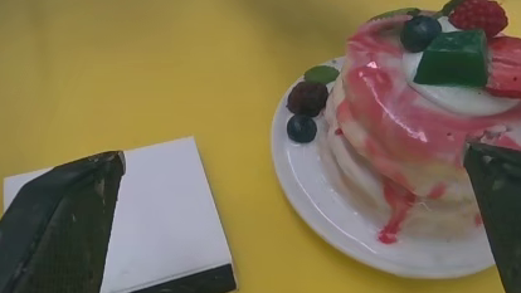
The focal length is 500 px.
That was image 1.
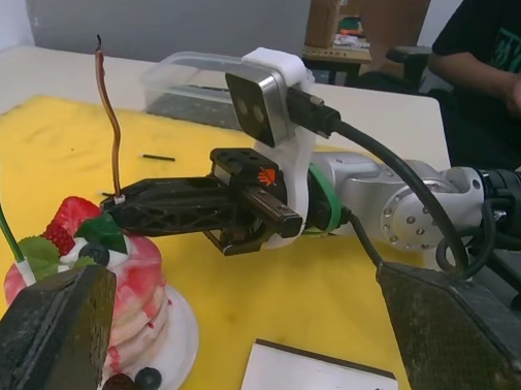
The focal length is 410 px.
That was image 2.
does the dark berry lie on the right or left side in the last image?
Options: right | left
left
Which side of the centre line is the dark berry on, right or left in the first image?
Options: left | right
right
